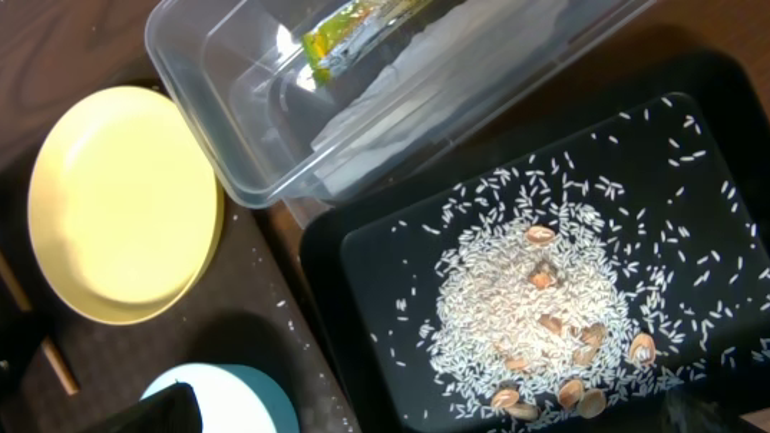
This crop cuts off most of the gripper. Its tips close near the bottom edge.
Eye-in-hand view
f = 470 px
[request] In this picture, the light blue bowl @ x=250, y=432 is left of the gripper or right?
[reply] left
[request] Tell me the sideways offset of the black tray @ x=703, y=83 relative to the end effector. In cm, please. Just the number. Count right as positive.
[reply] 15.9
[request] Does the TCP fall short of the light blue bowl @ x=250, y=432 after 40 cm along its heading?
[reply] nope
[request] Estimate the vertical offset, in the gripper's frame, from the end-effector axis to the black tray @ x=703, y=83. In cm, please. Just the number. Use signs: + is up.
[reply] 5.1
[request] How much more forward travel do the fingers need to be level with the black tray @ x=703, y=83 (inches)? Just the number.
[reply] 8.3
